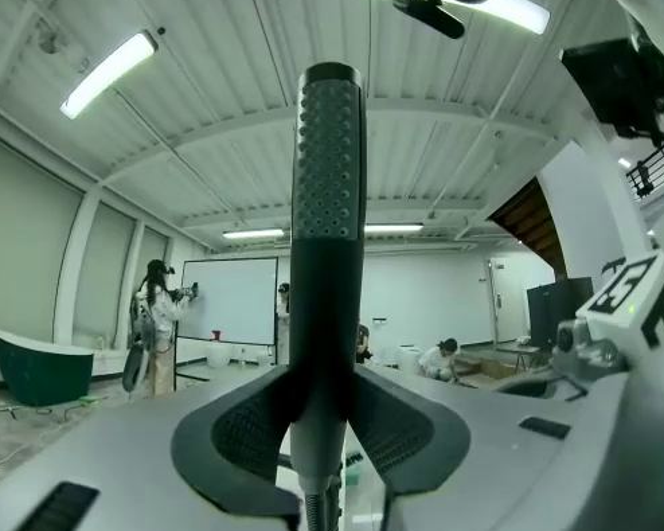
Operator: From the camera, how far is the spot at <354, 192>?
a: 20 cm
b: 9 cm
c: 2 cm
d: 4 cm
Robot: b
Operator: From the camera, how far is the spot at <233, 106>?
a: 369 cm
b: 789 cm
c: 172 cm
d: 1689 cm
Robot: c
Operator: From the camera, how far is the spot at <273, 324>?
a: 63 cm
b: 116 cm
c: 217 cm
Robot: c
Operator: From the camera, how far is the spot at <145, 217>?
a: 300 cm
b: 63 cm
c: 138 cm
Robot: a
